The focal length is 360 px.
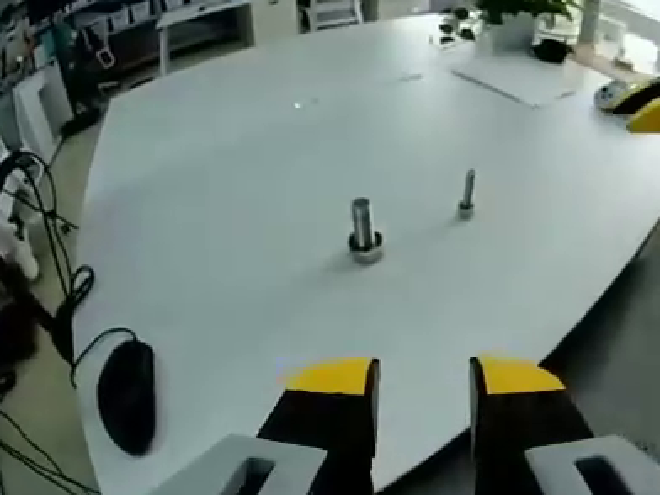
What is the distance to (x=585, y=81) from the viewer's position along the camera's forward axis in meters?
0.657

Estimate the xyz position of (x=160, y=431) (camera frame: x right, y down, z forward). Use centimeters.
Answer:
(-16.2, 16.7, 26.6)

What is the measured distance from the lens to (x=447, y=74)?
28.00 inches

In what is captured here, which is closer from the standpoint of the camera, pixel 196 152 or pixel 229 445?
pixel 229 445

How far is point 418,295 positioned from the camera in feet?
1.083

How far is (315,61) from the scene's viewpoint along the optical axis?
2.832 feet

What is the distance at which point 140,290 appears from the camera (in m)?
0.383

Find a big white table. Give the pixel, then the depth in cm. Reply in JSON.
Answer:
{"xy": [246, 179], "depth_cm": 50.4}

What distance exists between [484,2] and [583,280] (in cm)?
90.4

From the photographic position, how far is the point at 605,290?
284 millimetres

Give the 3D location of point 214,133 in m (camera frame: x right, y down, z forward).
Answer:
(-0.226, -0.202, 0.626)

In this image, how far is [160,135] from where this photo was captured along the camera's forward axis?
664mm

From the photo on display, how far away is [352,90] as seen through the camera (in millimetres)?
690

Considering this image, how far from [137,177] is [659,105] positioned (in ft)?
2.323

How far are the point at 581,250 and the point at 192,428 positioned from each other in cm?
43.4

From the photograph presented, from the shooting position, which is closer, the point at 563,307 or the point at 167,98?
the point at 563,307

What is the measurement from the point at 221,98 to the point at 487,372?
823 mm
